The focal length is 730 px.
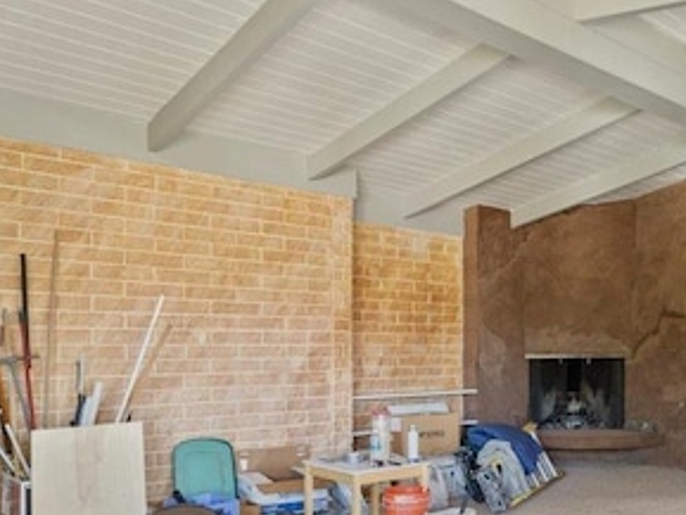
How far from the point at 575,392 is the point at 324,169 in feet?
13.7

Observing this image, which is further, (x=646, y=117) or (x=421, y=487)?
(x=646, y=117)

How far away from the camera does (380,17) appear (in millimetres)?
4583

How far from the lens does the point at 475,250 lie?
7.71m

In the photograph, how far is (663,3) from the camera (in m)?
3.75

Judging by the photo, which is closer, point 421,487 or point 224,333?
point 421,487

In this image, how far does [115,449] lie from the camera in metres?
4.75

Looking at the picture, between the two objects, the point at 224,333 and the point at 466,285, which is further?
the point at 466,285

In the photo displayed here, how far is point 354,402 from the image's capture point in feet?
22.2

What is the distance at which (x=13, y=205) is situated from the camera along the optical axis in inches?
198

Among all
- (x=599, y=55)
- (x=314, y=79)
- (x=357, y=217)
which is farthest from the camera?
(x=357, y=217)

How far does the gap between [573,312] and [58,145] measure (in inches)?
211

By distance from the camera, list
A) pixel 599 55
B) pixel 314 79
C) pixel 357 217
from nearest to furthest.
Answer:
pixel 599 55 → pixel 314 79 → pixel 357 217

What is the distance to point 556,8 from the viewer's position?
13.1ft

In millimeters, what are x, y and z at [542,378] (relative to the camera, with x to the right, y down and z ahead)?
(2318, 1406, 8193)

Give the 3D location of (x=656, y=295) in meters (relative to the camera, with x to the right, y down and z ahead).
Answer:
(3.38, 0.41, 7.58)

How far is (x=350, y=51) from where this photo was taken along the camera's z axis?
16.2ft

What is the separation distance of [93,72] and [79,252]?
1.16 meters

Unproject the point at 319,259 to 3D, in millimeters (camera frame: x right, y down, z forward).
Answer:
(-176, 44, 6340)

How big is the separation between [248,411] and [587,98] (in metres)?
3.60

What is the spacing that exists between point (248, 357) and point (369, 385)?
4.81ft

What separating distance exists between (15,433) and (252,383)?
67.9 inches

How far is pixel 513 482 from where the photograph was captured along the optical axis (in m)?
5.70
